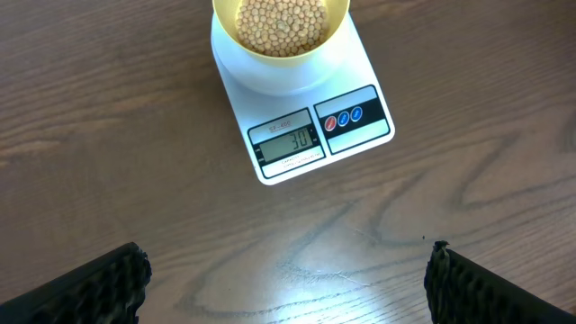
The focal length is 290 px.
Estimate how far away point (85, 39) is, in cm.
33.8
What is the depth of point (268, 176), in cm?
30.2
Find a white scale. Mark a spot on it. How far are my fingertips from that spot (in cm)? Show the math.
Where the fingertips would meet: at (287, 265), depth ≈ 9.5 cm
White scale: at (310, 108), depth ≈ 30.3 cm
Forward = object depth − fingertip depth = 30.3 − 9.5 = 20.8 cm
Right of the fingertips ≈ 2.2 cm
Down from the fingertips ≈ -8.9 cm
Total distance = √(forward² + right² + down²) = √(20.8² + 2.2² + (-8.9)²) = 22.7 cm
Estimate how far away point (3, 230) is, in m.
0.316
